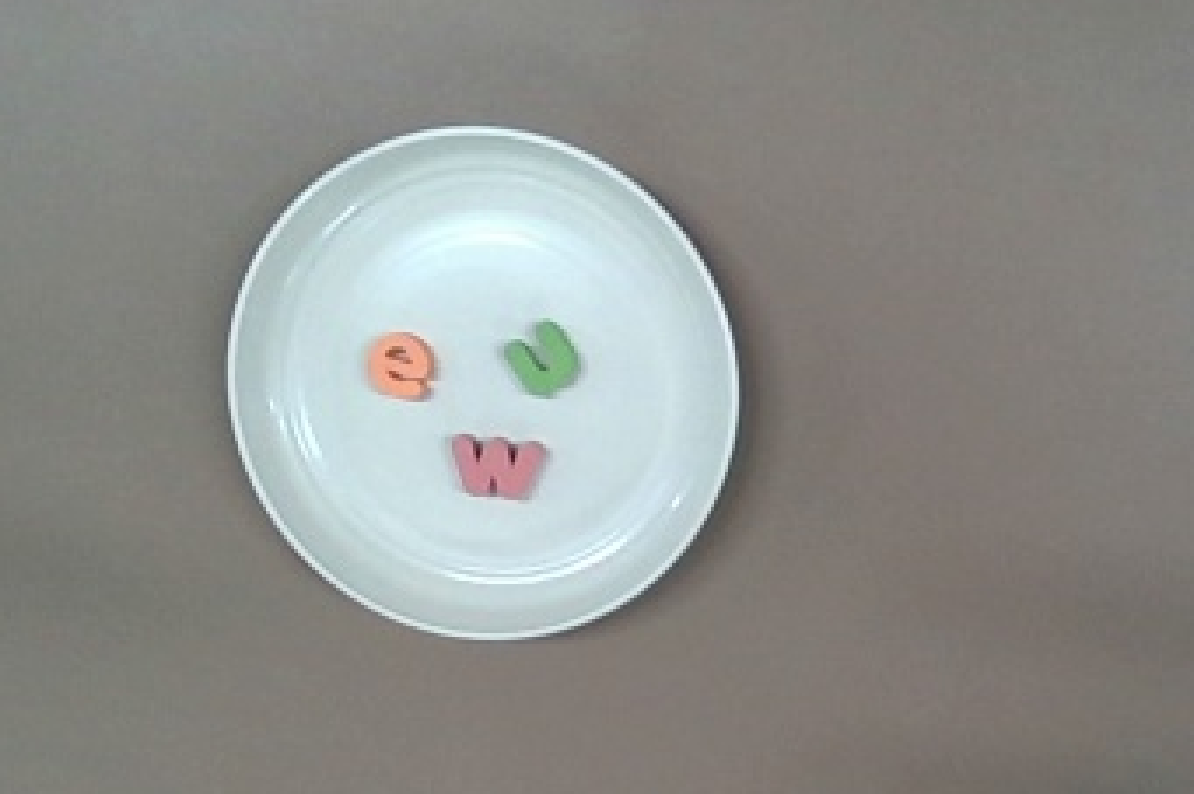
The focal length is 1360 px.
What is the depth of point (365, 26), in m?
0.514
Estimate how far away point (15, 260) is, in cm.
54.2
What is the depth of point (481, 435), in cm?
54.5
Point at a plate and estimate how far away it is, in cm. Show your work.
Pixel: (484, 355)
Endpoints: (483, 127), (483, 638)
Size in the image = 638 - 127 = 511 px
Physical size ~ 20.0 cm
Distance = focal length * physical size / size in the image = 1360 * 20.0 / 511 = 53.2 cm
